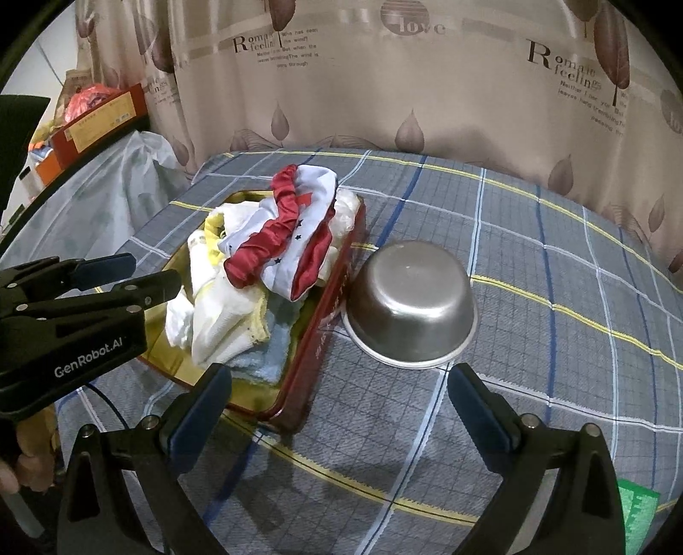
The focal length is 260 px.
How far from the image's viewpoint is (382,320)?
19.3 centimetres

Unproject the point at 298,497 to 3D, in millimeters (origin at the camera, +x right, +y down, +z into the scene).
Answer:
(-28, 140, 135)

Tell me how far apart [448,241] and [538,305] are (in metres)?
0.126

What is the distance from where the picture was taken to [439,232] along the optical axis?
0.963 ft

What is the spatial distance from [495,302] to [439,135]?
0.992 feet

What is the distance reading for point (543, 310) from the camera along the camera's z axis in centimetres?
21.1

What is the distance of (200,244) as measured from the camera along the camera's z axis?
233 mm

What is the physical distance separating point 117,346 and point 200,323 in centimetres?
11.3

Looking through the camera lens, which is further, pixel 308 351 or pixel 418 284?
pixel 418 284

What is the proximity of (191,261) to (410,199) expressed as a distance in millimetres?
283

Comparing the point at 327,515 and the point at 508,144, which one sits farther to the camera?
the point at 508,144

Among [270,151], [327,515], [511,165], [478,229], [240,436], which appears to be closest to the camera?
[327,515]

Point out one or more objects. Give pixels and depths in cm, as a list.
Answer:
- upturned steel bowl [409, 303]: 18.6 cm
- gold-lined red tin box [316, 354]: 17.9 cm
- plaid sheet [555, 341]: 18.7 cm
- blue cloth [268, 354]: 18.3 cm

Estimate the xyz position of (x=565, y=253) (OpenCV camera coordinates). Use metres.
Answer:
(0.307, -0.049, 0.259)

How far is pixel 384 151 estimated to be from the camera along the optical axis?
16.85 inches

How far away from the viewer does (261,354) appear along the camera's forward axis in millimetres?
178

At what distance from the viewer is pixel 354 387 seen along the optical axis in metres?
0.188

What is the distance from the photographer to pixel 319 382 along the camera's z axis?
7.59 inches
